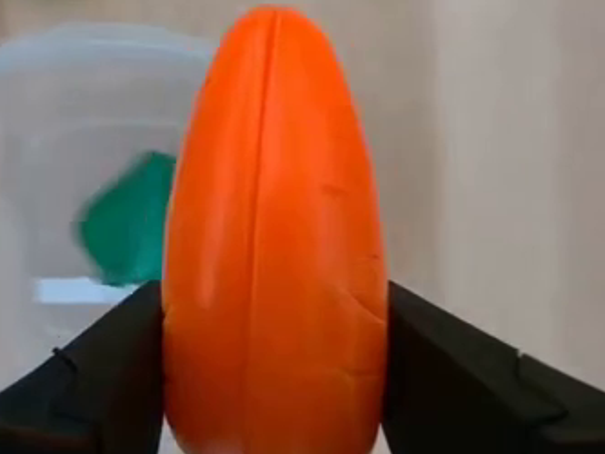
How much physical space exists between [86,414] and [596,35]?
25.5cm

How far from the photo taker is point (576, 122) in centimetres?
25.6

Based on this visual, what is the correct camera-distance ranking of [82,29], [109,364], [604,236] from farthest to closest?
1. [604,236]
2. [82,29]
3. [109,364]

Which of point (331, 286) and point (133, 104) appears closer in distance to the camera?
point (331, 286)

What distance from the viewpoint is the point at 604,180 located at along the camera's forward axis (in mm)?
261

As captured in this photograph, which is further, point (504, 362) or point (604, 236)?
point (604, 236)

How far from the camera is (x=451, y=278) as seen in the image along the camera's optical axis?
26.7 cm

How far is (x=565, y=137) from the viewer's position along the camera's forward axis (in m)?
0.257

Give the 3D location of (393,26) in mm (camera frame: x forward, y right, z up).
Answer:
(247, 36, 83)

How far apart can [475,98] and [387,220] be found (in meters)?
0.061

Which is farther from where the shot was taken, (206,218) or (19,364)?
(19,364)

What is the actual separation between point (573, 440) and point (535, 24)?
227mm

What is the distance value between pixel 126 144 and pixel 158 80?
0.104 ft

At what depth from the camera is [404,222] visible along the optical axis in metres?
0.262

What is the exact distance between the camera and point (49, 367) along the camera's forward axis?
6.6cm

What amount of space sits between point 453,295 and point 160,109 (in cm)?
15.0

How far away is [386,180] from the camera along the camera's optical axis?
10.18 inches

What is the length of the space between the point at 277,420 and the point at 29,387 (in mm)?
33

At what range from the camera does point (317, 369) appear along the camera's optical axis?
0.262ft

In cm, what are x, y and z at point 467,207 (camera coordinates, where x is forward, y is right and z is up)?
(26.1, 6.8, 0.8)

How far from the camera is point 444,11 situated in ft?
0.809

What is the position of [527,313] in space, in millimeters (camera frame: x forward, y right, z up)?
(270, 94, -36)

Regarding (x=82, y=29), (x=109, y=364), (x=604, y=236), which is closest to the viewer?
(x=109, y=364)
